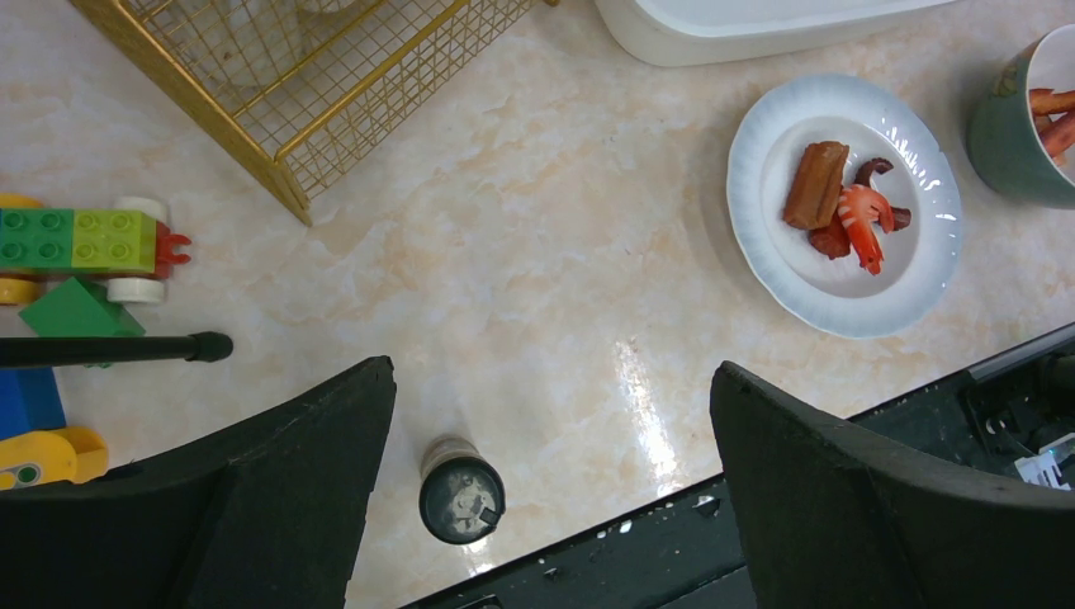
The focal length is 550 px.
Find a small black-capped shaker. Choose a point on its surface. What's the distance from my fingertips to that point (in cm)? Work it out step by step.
Where the fingertips would meet: pixel (546, 376), depth ≈ 14.9 cm
Small black-capped shaker: pixel (463, 487), depth ≈ 26.2 cm
Forward = object depth - fingertip depth = 26.2 - 14.9 = 11.3 cm
Right of the fingertips ≈ -4.0 cm
Down from the fingertips ≈ 6.8 cm
Total distance = √(forward² + right² + down²) = √(11.3² + (-4.0)² + 6.8²) = 13.8 cm
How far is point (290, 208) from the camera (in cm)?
35.0
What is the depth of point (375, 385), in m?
0.136
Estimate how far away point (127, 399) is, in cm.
32.4
